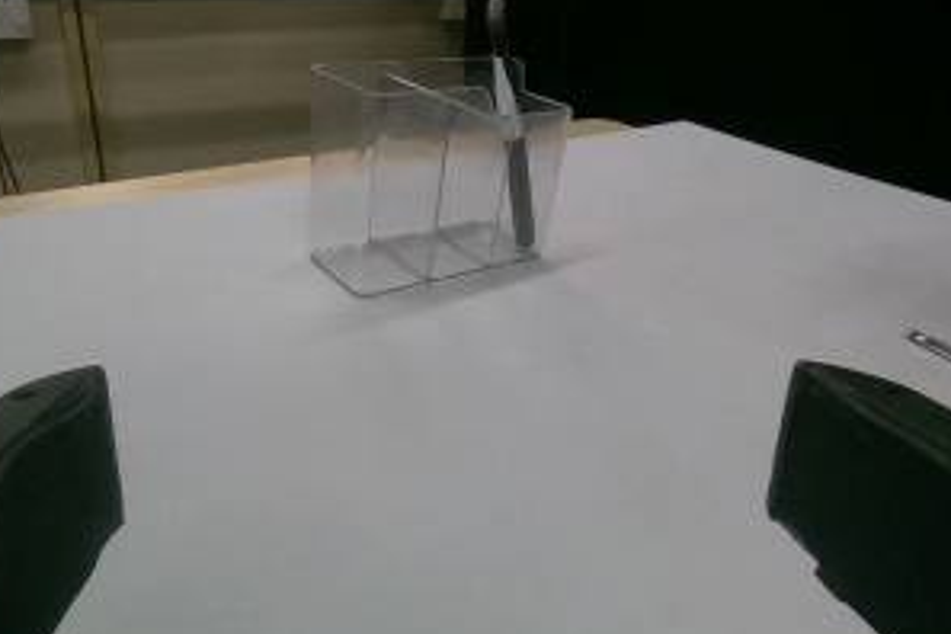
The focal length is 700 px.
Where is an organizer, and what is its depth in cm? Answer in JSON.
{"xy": [433, 177], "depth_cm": 33.1}
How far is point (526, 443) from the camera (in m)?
0.264
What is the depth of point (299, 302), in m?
0.343
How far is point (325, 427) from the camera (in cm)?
26.3
